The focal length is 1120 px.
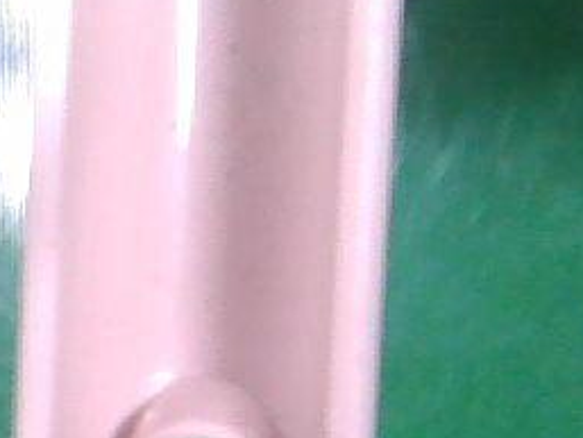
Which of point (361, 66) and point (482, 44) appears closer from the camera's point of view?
point (361, 66)

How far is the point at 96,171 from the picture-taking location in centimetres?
10.6

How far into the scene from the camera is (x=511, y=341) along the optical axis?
0.695 feet

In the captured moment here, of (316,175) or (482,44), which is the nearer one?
(316,175)

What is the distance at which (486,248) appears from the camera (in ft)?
0.671

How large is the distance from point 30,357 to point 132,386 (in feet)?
0.062

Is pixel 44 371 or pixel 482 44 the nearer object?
pixel 44 371

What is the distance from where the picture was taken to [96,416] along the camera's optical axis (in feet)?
0.345

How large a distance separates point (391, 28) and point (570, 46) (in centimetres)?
9.9

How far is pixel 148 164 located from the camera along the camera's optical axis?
0.110 metres

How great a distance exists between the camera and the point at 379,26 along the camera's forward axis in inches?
3.83

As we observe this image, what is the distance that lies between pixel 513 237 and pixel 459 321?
1.9 cm

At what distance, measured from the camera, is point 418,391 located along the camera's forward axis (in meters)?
0.219

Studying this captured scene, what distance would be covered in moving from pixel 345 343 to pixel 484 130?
108 mm

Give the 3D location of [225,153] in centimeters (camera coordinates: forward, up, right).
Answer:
(11.1, 0.6, -0.7)

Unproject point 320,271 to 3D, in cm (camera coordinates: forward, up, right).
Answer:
(10.2, -0.5, 0.3)

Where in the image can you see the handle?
(209, 209)

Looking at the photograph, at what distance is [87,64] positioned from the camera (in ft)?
0.342
